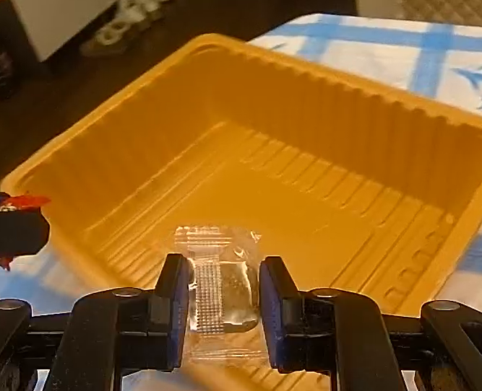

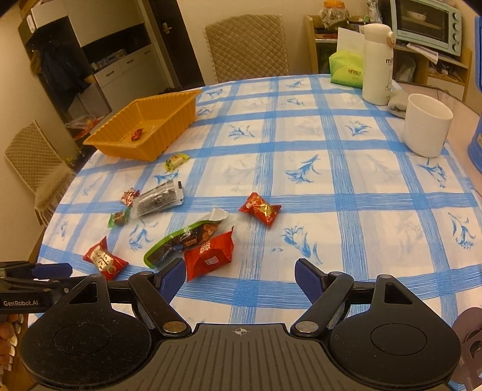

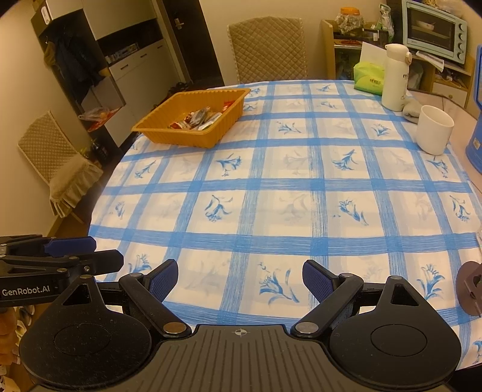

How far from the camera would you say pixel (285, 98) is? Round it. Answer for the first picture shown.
From the lens, pixel (285, 98) is about 39 centimetres away.
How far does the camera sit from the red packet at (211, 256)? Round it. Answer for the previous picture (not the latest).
In camera coordinates, the red packet at (211, 256) has a depth of 23 centimetres.
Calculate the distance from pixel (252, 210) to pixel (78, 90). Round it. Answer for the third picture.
Pixel (252, 210) and pixel (78, 90) sit about 238 centimetres from each other.
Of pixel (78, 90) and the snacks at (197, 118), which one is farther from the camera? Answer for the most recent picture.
Of the snacks at (197, 118) and pixel (78, 90), the more remote from the camera is pixel (78, 90).
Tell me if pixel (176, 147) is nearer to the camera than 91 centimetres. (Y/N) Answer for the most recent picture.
Y
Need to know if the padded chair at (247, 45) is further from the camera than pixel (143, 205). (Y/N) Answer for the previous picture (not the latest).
Y
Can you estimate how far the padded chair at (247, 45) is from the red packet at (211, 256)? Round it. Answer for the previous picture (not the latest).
The estimated distance from the padded chair at (247, 45) to the red packet at (211, 256) is 119 centimetres.
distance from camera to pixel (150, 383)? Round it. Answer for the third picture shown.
The range from the camera to pixel (150, 383) is 4 centimetres.
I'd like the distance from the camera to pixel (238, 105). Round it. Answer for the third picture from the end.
Pixel (238, 105) sits 43 centimetres from the camera.
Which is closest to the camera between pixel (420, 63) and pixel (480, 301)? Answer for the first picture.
Comparing pixel (420, 63) with pixel (480, 301), the nearer to the camera is pixel (480, 301).
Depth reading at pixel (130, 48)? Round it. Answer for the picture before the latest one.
The distance between the lens and pixel (130, 48) is 213 centimetres.
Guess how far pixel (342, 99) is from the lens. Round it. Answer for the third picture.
The camera is separated from pixel (342, 99) by 53 centimetres.
